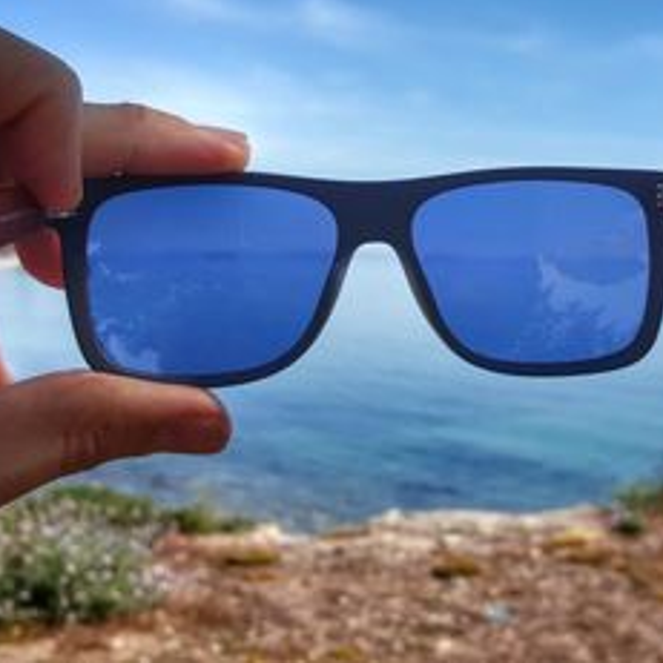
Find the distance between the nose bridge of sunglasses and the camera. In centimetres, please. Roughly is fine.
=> Around 38cm.
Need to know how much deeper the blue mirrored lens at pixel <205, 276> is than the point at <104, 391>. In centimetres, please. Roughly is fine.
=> Around 7cm.
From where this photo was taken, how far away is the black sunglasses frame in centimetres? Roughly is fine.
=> Around 38cm.
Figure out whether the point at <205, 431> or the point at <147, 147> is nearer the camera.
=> The point at <205, 431>.
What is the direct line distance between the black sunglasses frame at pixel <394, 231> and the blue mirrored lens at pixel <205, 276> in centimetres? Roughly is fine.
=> Around 4cm.
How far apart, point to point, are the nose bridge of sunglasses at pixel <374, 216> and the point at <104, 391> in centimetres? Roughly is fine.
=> Around 9cm.
